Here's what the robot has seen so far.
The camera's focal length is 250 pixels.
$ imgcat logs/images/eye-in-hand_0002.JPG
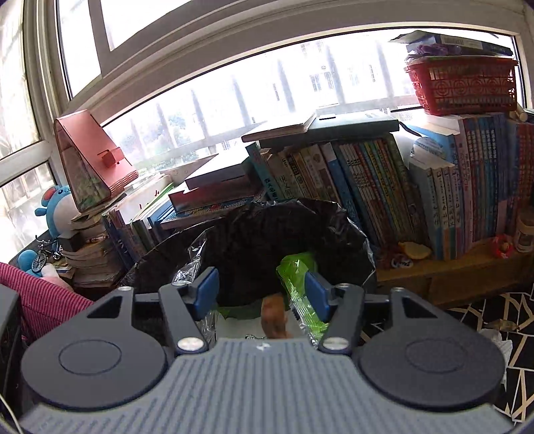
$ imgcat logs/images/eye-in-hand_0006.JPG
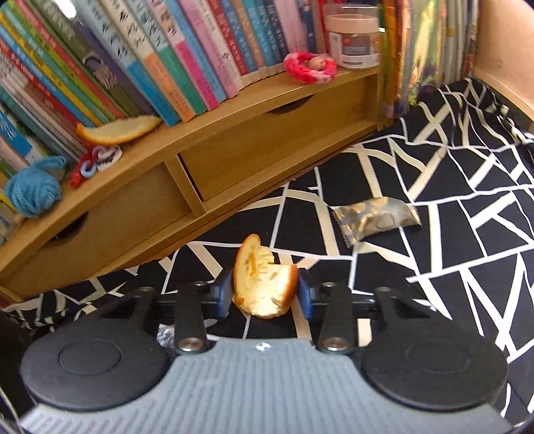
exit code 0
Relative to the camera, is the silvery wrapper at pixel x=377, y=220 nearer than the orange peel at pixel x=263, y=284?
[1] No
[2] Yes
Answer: 1
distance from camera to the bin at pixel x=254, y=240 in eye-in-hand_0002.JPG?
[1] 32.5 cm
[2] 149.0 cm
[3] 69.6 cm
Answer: 1
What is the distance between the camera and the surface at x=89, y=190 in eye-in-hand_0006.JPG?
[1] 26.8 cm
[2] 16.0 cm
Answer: 2
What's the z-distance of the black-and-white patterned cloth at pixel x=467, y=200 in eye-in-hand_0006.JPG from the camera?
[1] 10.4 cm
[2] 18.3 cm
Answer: 2
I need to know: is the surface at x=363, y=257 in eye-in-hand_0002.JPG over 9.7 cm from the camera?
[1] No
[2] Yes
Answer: 2
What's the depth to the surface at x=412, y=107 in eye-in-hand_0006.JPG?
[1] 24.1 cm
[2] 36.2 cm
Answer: 1
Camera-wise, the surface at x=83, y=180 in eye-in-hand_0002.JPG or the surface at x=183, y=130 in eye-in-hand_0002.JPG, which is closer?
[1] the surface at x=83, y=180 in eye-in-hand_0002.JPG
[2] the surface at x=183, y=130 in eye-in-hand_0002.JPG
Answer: 1
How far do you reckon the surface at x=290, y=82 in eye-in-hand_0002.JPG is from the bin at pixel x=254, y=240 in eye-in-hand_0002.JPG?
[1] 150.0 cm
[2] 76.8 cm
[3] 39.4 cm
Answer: 3
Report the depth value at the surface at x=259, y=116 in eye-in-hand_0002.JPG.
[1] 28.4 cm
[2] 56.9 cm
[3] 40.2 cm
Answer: 2
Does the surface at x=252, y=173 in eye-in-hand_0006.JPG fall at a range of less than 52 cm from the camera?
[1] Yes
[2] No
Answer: 1
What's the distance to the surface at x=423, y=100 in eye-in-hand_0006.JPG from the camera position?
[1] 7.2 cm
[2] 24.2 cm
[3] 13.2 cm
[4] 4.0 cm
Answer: 2
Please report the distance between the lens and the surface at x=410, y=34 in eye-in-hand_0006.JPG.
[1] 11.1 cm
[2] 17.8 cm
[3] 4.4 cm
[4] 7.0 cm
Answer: 2
